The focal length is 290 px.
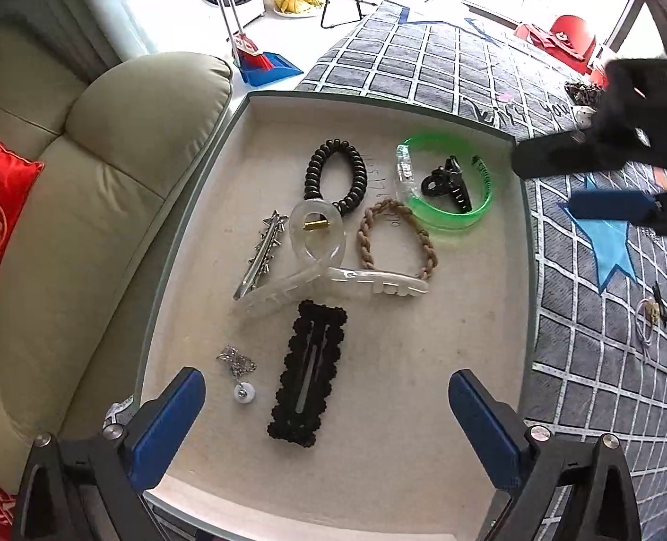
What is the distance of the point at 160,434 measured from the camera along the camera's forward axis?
65 millimetres

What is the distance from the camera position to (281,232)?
18.4 cm

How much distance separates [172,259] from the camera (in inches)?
6.05

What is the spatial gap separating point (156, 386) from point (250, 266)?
98 mm

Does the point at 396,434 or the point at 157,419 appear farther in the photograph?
the point at 396,434

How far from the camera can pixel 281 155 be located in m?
0.206

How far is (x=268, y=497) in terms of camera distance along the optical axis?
0.136 meters

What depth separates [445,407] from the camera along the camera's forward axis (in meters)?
0.151

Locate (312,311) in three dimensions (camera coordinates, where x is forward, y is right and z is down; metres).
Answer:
(0.162, -0.012, 0.023)

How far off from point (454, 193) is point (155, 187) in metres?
0.382

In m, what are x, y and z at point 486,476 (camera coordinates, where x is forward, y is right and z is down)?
(0.135, 0.102, 0.132)

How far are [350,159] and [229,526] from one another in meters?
0.251

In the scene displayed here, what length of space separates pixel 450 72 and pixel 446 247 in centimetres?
22.6

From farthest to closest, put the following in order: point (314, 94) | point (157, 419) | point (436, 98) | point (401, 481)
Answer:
point (436, 98) > point (314, 94) > point (401, 481) > point (157, 419)

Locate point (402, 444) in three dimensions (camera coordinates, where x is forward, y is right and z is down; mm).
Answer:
(145, 41, 101)

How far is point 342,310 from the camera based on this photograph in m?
0.162

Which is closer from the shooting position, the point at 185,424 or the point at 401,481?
the point at 185,424

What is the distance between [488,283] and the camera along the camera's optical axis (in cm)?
17.4

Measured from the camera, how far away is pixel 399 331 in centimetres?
16.6

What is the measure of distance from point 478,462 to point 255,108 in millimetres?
300

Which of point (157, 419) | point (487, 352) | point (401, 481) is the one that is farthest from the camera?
point (487, 352)

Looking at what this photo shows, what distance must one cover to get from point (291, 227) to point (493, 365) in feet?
0.495
